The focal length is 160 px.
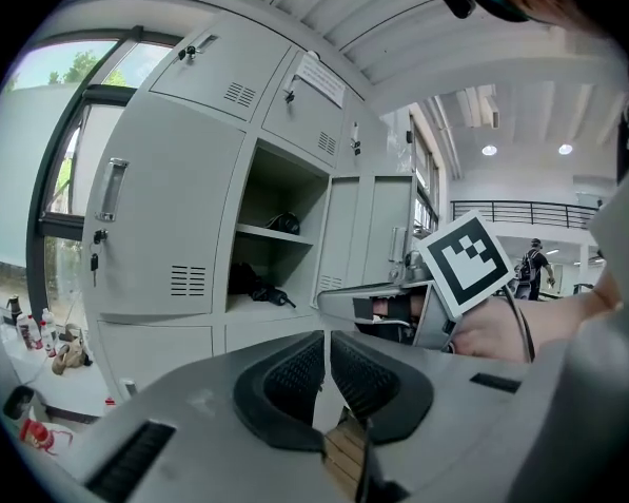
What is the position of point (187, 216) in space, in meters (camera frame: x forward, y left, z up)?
(0.258, 0.244, 0.067)

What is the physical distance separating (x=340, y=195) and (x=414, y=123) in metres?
5.018

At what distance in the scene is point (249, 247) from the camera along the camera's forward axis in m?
0.731

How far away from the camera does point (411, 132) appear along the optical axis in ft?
6.379

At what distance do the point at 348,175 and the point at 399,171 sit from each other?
22.94 inches

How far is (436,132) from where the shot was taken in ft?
10.858

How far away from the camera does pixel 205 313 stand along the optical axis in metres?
0.295

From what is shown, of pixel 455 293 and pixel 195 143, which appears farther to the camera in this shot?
pixel 195 143

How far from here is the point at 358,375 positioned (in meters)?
0.073

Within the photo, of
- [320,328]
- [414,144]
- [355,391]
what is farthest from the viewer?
[414,144]

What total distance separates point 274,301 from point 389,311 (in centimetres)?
36.5

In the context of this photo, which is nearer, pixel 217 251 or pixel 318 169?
pixel 217 251

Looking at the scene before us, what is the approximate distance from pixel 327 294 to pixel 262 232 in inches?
12.57

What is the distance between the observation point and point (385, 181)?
0.405 m

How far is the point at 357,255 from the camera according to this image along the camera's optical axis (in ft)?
1.375

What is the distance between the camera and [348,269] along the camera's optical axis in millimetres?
432

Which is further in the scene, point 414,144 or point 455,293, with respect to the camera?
point 414,144

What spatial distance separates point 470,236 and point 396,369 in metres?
0.112

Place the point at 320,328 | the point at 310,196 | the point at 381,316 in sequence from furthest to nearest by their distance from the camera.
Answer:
the point at 310,196 > the point at 320,328 > the point at 381,316

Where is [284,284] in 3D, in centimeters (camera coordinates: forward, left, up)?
(65.4, 12.4, -13.7)

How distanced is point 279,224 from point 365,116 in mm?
616

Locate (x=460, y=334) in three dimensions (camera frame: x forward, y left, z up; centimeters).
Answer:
(10.0, -13.0, -7.5)

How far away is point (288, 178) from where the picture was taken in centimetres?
56.7
